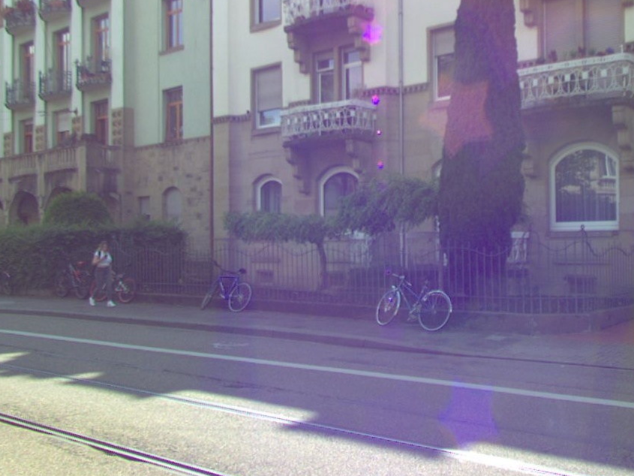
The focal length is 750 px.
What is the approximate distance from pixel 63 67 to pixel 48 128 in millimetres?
2707

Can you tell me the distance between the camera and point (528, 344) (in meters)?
11.2

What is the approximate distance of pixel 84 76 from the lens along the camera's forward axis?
101 ft

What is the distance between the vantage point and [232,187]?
26.2 metres

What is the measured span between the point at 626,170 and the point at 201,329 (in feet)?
32.4

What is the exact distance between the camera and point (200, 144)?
2740 centimetres

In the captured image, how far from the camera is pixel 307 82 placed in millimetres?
23371

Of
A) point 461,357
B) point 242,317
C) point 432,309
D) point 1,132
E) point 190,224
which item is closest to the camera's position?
point 461,357

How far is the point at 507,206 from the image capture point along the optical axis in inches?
521

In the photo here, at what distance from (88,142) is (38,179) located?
11.8 ft

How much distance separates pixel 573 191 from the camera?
18049 millimetres

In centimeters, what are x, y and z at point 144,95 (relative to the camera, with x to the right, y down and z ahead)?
(-669, -541, 2984)

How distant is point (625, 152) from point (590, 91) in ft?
5.14

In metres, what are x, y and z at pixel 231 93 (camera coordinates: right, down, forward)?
(-2.91, -4.87, 26.22)

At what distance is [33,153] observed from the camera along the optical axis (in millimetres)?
35040

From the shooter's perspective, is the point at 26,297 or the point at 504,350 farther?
the point at 26,297

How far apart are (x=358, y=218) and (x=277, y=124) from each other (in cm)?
1110

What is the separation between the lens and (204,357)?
1079 cm

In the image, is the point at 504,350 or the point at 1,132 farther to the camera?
the point at 1,132

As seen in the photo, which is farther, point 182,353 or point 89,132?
point 89,132

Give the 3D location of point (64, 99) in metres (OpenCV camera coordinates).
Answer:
(-10.81, -5.82, 33.19)

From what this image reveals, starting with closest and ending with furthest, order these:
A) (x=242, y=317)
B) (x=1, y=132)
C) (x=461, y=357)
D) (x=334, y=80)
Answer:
(x=461, y=357) < (x=242, y=317) < (x=334, y=80) < (x=1, y=132)

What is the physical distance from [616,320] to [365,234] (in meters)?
6.95
